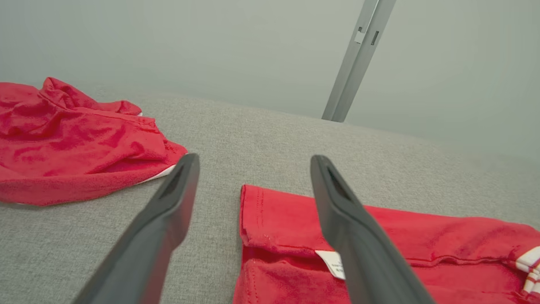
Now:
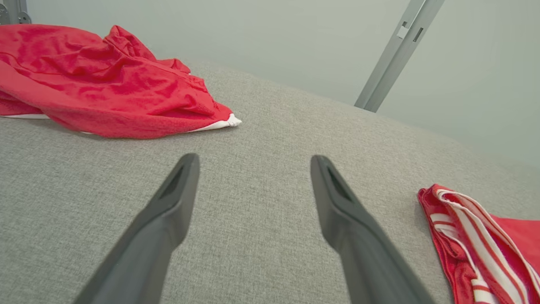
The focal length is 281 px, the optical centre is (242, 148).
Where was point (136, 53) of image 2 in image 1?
[75, 104]
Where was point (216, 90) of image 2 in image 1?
[172, 127]
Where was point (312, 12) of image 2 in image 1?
[268, 28]
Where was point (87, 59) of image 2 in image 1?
[22, 117]
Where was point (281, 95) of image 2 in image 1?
[241, 121]
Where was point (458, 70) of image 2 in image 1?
[418, 67]
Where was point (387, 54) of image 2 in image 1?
[348, 60]
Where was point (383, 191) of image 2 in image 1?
hidden
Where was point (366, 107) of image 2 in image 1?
[334, 117]
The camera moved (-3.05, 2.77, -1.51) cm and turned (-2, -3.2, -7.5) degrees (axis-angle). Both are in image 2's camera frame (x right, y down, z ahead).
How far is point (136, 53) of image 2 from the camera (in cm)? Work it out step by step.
In image 1: (75, 104)
Lens distortion: small
With the camera's turn undone = (75, 104) rotated by (2, 3.2, 7.5) degrees = (102, 75)
Shift in x = 102 - 136 = -34 px
Pixels from centre = 102 - 242 = -140 px
Depth = (focal length × move right - pixels from centre × move ahead) / shift = (281 × (-3.05) - (-140) × (-1.51)) / (-34) = (-857.05 - 211.4) / (-34) = -1068.45 / (-34) = 31.4 cm
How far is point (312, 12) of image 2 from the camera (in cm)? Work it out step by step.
In image 1: (268, 28)
Lens distortion: small
With the camera's turn undone = (268, 28) rotated by (2, 3.2, 7.5) degrees = (301, 21)
Shift in x = 301 - 312 = -11 px
Pixels from centre = 301 - 242 = 59 px
Depth = (focal length × move right - pixels from centre × move ahead) / shift = (281 × (-3.05) - 59 × (-1.51)) / (-11) = (-857.05 - (-89.09)) / (-11) = -767.96 / (-11) = 69.8 cm
